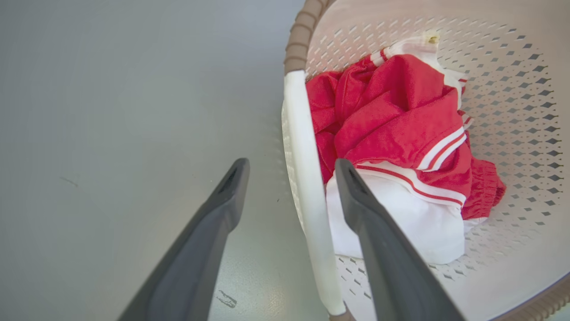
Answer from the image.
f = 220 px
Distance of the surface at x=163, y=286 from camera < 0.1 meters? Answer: Yes.
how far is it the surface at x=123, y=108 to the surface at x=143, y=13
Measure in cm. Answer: 10 centimeters.
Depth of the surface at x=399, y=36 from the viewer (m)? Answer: 0.18 meters.
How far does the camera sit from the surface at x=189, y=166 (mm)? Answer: 227 millimeters.
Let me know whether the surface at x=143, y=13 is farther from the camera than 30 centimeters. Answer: No.
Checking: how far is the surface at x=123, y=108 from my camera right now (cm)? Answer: 21 centimeters.
